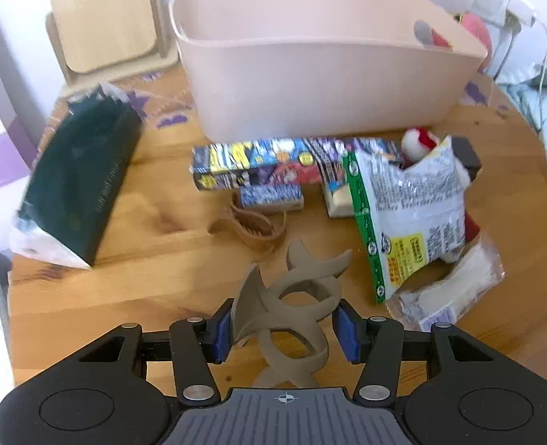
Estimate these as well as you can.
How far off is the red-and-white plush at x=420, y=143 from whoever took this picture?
about 22.4 centimetres
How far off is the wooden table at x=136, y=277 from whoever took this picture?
about 22.5 centimetres
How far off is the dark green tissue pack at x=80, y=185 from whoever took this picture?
about 21.3 centimetres
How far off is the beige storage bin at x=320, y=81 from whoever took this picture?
about 21.1 centimetres
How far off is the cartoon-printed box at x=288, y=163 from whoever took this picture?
about 21.9 centimetres
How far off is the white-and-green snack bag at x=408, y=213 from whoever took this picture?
about 18.1 centimetres
